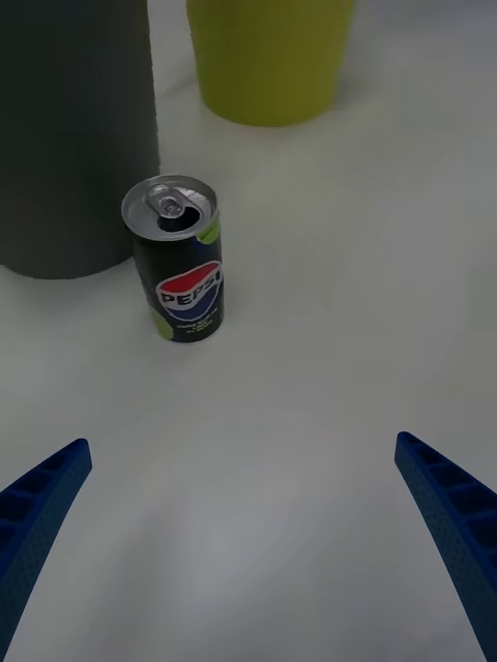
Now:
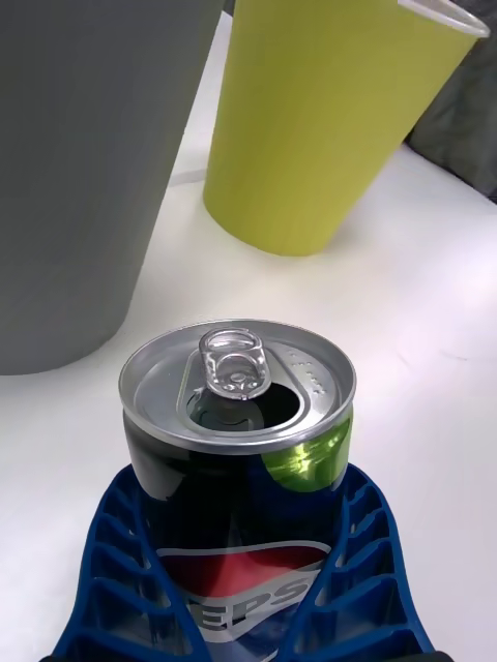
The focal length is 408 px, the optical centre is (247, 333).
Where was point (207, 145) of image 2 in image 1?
[192, 49]
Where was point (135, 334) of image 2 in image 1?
hidden
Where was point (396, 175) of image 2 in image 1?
[395, 8]
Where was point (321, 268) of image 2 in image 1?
[328, 123]
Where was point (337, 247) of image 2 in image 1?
[341, 100]
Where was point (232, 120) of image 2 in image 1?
[198, 1]
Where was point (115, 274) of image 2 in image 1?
[136, 161]
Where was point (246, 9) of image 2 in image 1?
out of view
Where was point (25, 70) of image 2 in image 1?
out of view
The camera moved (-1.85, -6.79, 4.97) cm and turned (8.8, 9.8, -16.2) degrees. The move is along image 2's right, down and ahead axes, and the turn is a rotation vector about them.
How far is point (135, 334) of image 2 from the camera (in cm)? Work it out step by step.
Match in image 1: hidden, so can't triangulate
Estimated depth ≈ 31.1 cm
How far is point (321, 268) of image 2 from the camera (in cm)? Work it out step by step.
Match in image 1: (328, 123)
Lens distortion: small
With the camera's turn undone = (328, 123) rotated by (-8.8, -9.8, 16.2) degrees = (297, 219)
Parallax in y = 219 − 268 = -49 px
Pixels from centre = 219 − 333 = -114 px
Depth = (focal length × move down − pixels from centre × move ahead) / parallax = (408 × (-6.79) − (-114) × 4.97) / (-49) = (-2770.32 − (-566.58)) / (-49) = -2203.74 / (-49) = 45.0 cm
